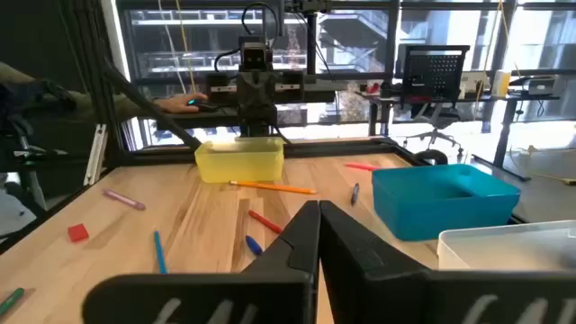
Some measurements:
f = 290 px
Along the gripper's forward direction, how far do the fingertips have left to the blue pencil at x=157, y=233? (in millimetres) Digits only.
267

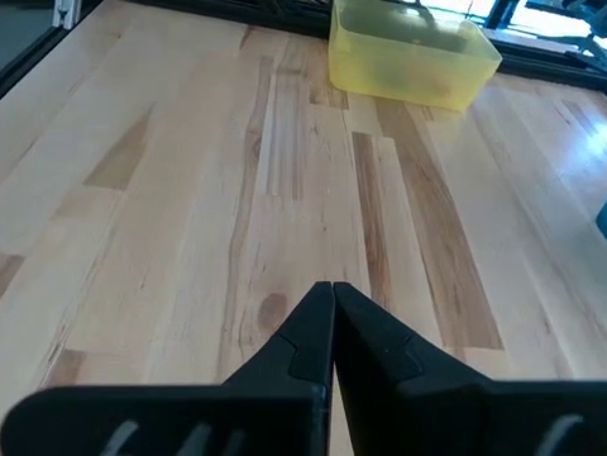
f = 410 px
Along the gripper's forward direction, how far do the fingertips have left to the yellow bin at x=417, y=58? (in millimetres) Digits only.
374

